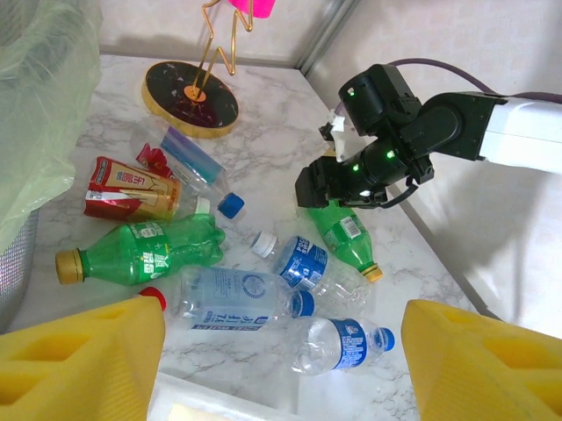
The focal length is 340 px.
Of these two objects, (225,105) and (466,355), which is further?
(225,105)

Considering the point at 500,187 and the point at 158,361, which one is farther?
the point at 500,187

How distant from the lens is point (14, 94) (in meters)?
0.095

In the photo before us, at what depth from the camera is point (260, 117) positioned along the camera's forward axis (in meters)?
0.636

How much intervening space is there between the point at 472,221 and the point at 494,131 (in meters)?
0.429

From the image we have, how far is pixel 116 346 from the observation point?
71mm

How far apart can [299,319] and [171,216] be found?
18.7 centimetres

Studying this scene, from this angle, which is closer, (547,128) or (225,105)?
(547,128)

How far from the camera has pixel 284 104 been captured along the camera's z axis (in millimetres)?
706

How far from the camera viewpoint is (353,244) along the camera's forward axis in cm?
48.6

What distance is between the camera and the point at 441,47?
64.5 cm

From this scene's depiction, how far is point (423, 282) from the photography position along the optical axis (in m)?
0.606

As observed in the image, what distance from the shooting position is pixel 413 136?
0.347 m

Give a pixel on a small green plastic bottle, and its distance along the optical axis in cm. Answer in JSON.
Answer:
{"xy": [344, 230], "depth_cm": 49.3}

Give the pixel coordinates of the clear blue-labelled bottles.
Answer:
[238,299]

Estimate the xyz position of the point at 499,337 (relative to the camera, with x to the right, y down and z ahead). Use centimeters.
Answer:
(4.5, 2.6, 6.9)

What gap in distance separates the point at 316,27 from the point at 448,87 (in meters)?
0.325

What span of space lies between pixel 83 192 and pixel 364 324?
0.367m

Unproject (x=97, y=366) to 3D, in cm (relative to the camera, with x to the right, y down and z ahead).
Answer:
(-3.4, 3.0, 6.4)
